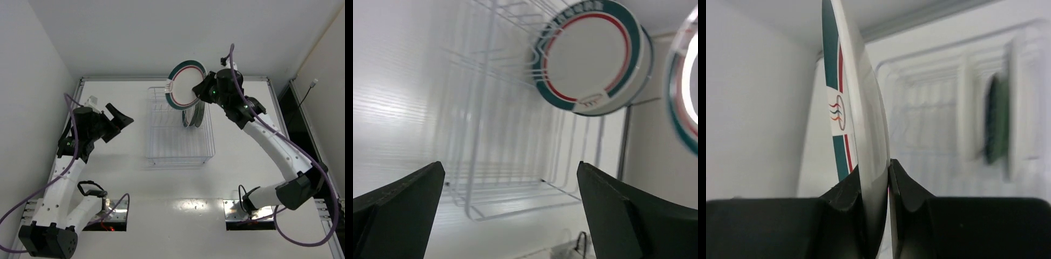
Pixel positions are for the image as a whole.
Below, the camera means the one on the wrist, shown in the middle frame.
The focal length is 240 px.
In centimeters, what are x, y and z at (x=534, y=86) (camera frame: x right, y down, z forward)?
(1.8, -9.0, 51.1)

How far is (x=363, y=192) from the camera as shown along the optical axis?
0.290m

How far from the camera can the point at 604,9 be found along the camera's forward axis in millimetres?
424

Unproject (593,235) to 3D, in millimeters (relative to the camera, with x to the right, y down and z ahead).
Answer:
(33, 52, 118)

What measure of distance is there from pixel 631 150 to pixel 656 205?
1045 millimetres

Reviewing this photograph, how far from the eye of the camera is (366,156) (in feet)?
0.955

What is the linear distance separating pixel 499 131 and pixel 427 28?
0.667ft

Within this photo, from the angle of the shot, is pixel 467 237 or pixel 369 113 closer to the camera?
pixel 369 113

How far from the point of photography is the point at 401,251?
3.69 inches

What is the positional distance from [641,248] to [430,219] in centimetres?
10.0

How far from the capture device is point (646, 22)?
931 millimetres

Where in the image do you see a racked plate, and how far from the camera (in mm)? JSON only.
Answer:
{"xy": [589, 56], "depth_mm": 439}

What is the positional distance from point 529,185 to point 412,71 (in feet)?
1.053

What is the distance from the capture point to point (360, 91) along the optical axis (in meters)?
0.286

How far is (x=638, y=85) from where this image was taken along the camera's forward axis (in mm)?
423

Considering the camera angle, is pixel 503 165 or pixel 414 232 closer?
pixel 414 232

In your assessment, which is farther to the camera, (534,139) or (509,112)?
(534,139)

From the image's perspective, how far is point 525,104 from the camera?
49.7 cm
